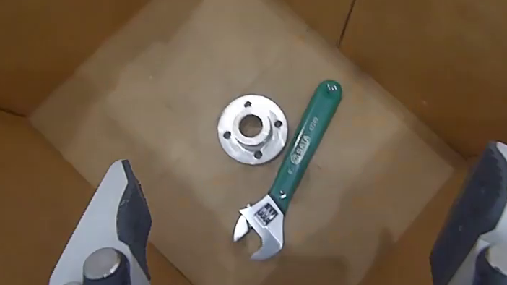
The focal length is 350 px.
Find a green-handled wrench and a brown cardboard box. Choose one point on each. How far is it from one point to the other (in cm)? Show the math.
Green-handled wrench: at (290, 168), depth ~ 27.7 cm
Brown cardboard box: at (469, 32), depth ~ 16.7 cm
Difference across the image ~ 11.7 cm
Depth difference = 27.7 - 16.7 = 11.0 cm
Distance = sqrt(difference across the image**2 + depth difference**2) = sqrt(11.7**2 + 11.0**2) = 16.1 cm
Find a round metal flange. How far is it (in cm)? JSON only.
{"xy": [252, 129], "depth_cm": 28.7}
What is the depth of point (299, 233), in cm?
27.9
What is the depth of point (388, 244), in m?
0.280
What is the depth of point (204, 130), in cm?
28.8
